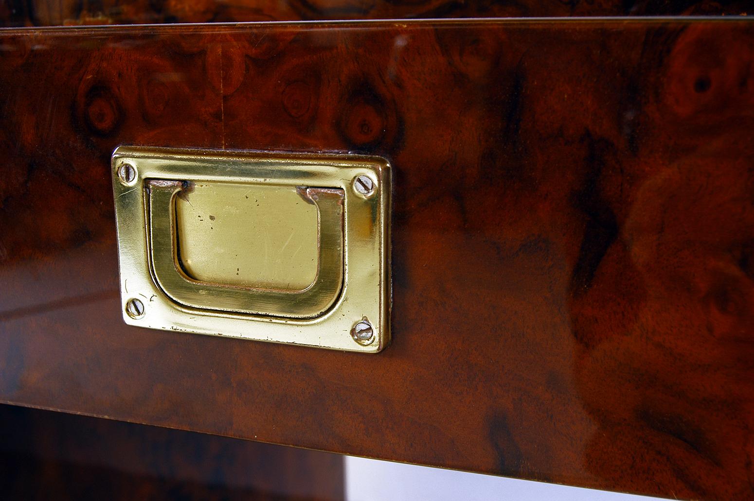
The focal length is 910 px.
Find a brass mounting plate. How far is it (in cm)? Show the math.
Location: (256, 304)
Endpoints: (118, 223), (387, 268)
Span in the image = sqrt((387 - 118)**2 + (268 - 223)**2) = 273 px
Physical span ~ 8.6 cm
Distance = focal length * physical span / span in the image = 910 * 8.6 / 273 = 28.7 cm
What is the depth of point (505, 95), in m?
0.259
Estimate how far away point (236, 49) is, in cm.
27.5
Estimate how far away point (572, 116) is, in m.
0.256
